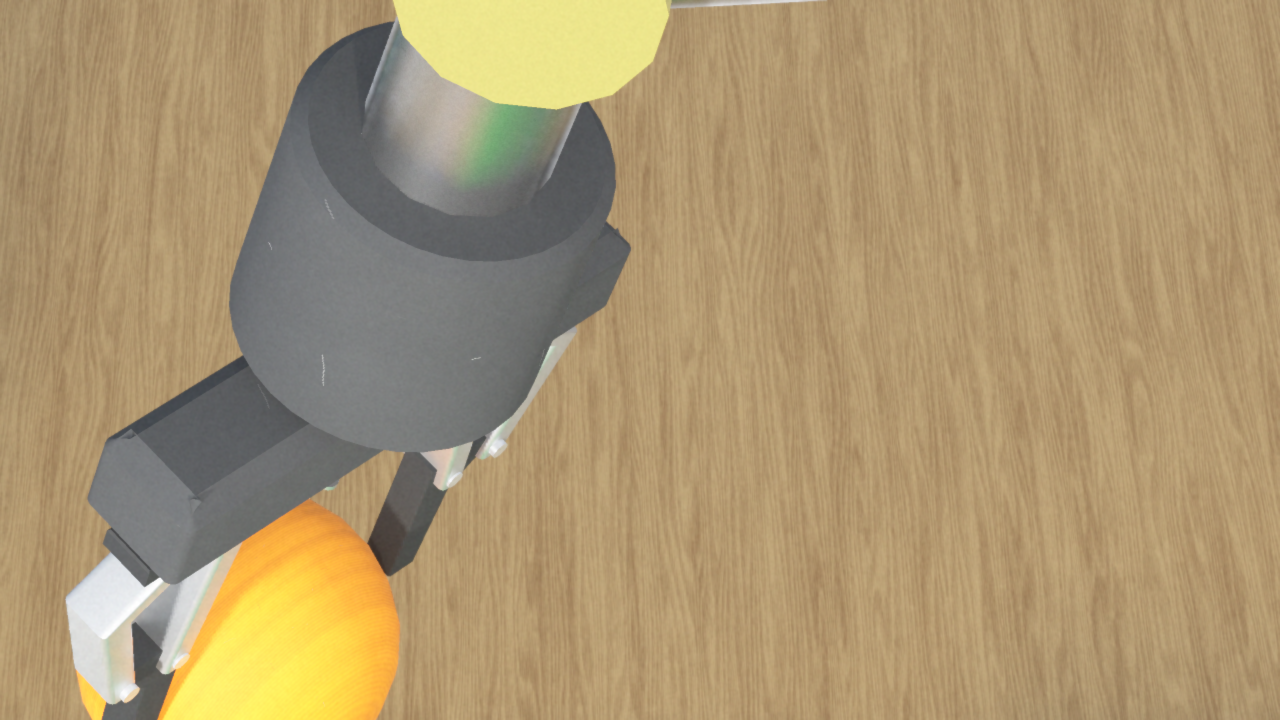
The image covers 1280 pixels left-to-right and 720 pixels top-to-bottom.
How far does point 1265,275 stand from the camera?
2.882 metres

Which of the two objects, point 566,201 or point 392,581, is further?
point 392,581

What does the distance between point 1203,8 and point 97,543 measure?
88.6cm

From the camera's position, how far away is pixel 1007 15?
306.6 cm

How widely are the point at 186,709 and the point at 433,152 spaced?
0.195 meters

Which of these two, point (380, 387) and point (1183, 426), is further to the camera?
point (1183, 426)

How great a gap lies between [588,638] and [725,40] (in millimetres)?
561

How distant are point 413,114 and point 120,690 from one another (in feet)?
0.559

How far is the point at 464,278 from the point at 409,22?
0.068 metres

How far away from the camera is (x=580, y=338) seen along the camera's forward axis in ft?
9.257

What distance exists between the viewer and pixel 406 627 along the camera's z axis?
2.638 meters

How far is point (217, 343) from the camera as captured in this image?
2.809 m

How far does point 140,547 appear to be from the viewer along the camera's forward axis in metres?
0.929

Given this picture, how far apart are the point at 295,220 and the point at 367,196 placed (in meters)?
0.019

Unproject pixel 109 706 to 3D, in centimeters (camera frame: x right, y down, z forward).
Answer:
(-11.9, 7.8, 101.1)

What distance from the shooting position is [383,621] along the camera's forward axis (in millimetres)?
1042

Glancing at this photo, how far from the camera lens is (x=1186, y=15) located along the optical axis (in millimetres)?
3072

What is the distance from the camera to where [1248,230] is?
2.913m

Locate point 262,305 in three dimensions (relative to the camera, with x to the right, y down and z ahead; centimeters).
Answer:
(-7.7, -1.1, 92.2)

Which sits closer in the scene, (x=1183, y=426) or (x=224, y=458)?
(x=224, y=458)

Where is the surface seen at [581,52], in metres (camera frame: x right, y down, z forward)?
(-0.011, -0.057, 0.838)
